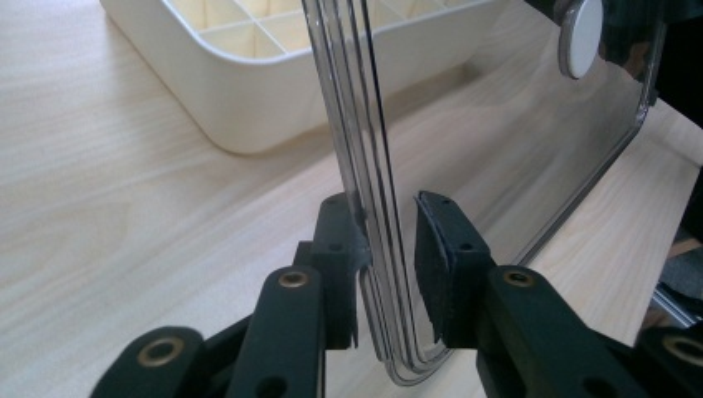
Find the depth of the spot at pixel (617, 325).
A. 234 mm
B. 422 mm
A
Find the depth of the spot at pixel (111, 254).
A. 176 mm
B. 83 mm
A
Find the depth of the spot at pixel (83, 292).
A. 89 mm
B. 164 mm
B
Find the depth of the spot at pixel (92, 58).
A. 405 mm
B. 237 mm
B
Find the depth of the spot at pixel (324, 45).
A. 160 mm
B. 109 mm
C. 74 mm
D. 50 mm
C
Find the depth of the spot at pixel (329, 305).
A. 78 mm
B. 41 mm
A
